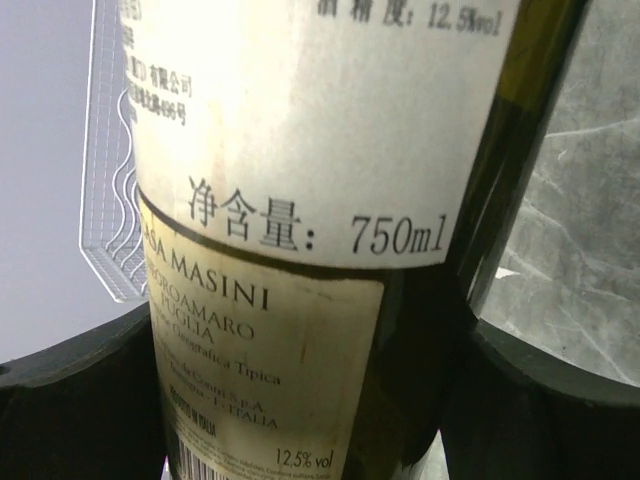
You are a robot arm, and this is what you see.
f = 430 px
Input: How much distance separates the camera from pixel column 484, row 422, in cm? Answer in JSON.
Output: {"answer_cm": 9.2}
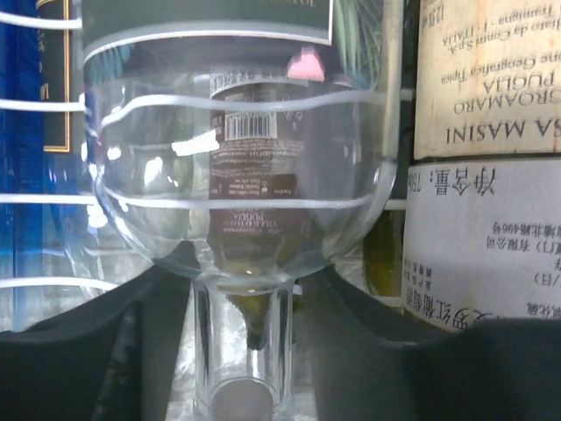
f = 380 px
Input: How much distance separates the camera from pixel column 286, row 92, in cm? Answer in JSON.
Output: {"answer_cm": 8.3}
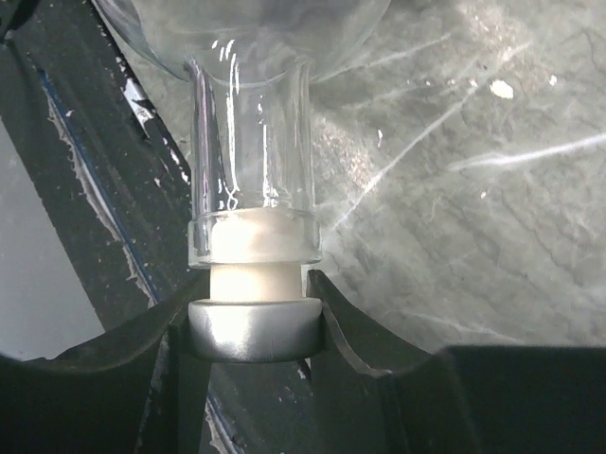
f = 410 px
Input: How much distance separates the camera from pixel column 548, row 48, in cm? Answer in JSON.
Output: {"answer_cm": 14.4}
